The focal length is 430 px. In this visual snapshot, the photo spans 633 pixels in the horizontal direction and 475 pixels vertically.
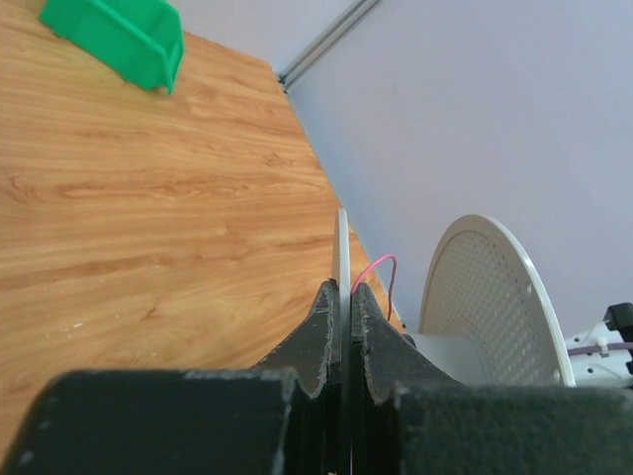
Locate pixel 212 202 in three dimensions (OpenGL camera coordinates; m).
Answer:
(-0.151, 0.051, -0.639)

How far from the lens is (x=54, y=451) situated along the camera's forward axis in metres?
0.03

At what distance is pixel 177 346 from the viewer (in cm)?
48.8

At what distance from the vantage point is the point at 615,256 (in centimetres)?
70.8

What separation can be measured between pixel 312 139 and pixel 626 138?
654 millimetres

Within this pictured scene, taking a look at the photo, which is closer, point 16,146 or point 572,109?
point 16,146

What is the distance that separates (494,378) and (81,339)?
39.2 cm

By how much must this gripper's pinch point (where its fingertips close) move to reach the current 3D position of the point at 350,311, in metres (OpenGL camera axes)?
(-0.001, -0.001, 0.034)

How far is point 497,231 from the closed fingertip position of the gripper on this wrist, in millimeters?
65

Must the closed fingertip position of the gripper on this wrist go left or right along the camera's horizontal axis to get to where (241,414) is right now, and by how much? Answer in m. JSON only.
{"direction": "left", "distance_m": 0.017}

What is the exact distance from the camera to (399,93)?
2.986ft

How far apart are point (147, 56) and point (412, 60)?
532 mm

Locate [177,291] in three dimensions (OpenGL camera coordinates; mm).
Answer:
(-164, -64, -523)

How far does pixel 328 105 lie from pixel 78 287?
2.382 feet

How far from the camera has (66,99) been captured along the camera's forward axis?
54.4 centimetres

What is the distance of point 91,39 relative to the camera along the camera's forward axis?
58.9 centimetres

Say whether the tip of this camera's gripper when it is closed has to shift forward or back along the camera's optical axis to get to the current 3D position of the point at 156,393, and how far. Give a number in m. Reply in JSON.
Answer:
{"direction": "back", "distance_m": 0.114}

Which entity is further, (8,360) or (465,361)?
(8,360)

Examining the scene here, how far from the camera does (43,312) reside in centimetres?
40.8

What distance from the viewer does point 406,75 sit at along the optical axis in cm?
89.7

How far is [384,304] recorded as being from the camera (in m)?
0.87

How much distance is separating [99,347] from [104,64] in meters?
0.40

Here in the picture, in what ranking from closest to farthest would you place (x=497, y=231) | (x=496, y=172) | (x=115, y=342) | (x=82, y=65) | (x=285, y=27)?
(x=497, y=231), (x=115, y=342), (x=82, y=65), (x=496, y=172), (x=285, y=27)

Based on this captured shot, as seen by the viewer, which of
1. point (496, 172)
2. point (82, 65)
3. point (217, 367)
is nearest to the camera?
point (217, 367)

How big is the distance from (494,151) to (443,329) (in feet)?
2.30

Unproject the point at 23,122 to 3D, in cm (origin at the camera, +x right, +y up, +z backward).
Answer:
(-31.6, 12.5, -48.7)
